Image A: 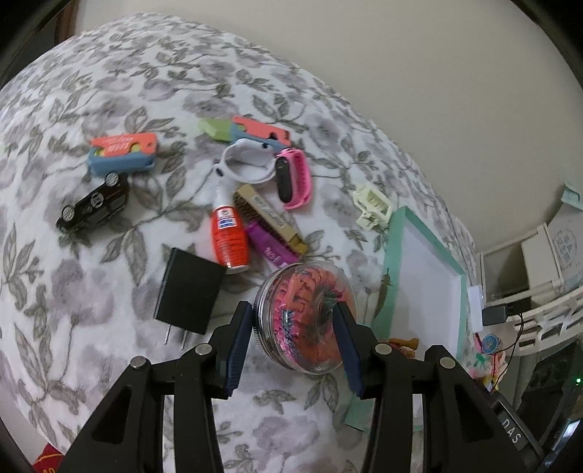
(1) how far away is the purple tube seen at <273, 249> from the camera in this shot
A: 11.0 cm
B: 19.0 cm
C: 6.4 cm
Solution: B
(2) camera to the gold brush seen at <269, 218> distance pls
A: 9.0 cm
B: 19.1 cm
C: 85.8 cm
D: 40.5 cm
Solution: B
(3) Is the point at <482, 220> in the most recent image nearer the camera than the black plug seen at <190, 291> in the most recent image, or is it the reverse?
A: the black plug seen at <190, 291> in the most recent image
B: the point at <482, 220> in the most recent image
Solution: A
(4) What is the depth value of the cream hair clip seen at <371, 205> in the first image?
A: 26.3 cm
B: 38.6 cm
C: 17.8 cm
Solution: A
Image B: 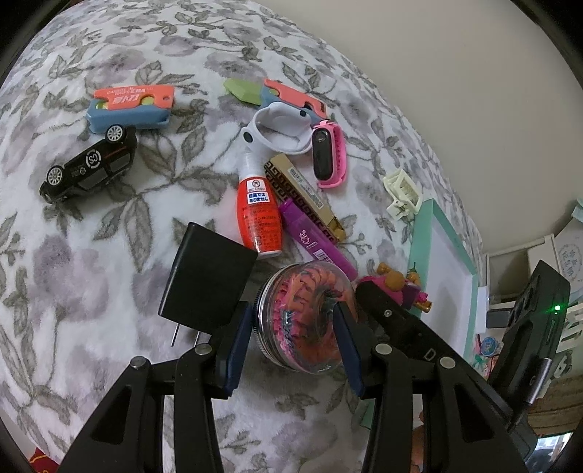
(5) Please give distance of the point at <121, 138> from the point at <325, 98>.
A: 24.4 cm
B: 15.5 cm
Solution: A
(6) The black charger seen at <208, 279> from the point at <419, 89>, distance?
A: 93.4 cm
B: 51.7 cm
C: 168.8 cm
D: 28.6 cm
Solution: B
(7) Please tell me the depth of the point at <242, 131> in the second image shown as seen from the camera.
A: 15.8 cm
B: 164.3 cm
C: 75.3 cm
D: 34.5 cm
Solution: A
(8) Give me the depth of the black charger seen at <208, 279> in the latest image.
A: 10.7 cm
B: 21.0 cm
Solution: A
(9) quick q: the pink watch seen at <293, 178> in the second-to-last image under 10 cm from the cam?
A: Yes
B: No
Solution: B
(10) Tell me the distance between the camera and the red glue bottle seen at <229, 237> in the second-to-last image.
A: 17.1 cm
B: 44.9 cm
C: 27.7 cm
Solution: A
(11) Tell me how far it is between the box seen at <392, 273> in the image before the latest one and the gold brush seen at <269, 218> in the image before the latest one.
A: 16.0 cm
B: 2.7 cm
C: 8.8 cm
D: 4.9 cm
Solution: A
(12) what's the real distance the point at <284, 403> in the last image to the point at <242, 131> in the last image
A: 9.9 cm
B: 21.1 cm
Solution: B
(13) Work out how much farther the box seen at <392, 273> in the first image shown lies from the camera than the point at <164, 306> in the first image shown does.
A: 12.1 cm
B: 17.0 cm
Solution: A
